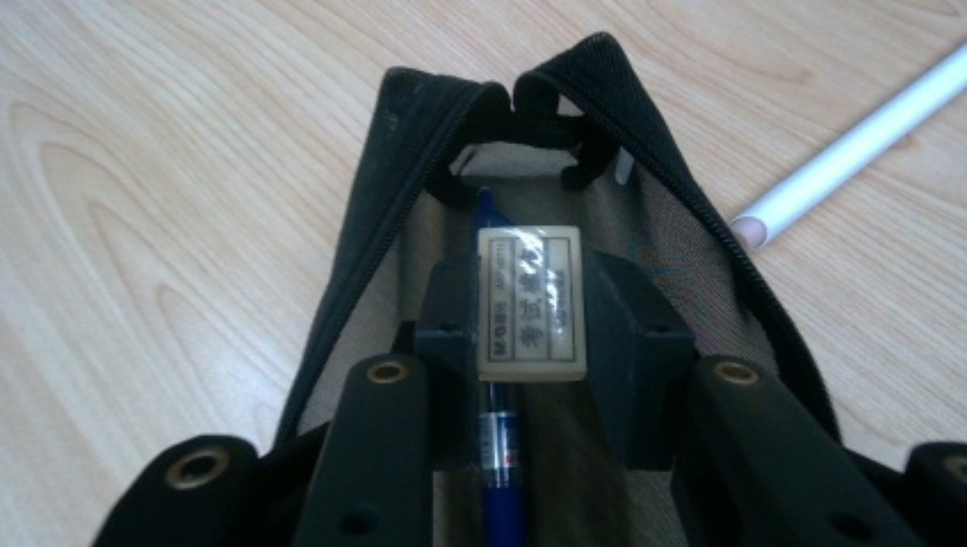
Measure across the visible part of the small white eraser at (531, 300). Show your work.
Real span ≈ 3.3 cm
Endpoints: (531, 226), (531, 381)
Span in pixels = 381 − 226 = 155 px
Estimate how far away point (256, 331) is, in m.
0.168
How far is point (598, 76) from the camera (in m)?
0.116
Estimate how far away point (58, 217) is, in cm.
18.9
